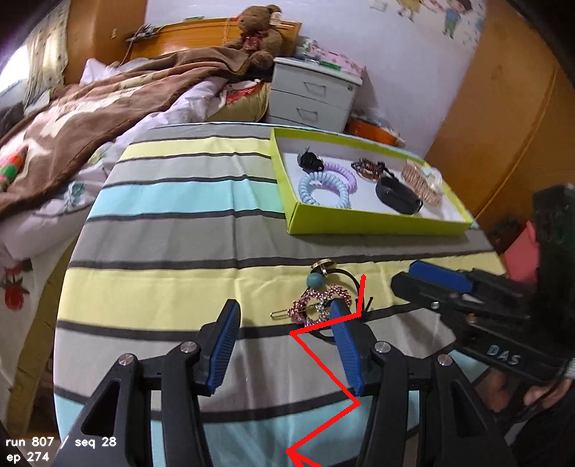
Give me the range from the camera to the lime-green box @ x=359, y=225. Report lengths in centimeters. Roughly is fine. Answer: Around 19 cm.
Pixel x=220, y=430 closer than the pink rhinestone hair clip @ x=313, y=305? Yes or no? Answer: yes
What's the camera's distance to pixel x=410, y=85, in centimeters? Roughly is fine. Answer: It's 92 cm away.
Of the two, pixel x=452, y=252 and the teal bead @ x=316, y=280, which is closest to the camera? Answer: Looks like the teal bead @ x=316, y=280.
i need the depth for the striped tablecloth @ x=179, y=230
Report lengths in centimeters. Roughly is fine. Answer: Somewhere near 16 cm.
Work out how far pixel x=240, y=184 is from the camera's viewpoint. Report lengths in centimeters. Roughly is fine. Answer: I'd say 21 cm.
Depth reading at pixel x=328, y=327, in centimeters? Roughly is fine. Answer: Pixel x=328, y=327 sits about 14 cm away.
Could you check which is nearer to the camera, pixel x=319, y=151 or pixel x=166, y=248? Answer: That would be pixel x=166, y=248.
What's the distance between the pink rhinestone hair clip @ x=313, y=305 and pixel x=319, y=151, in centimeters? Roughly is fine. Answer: It's about 22 cm.
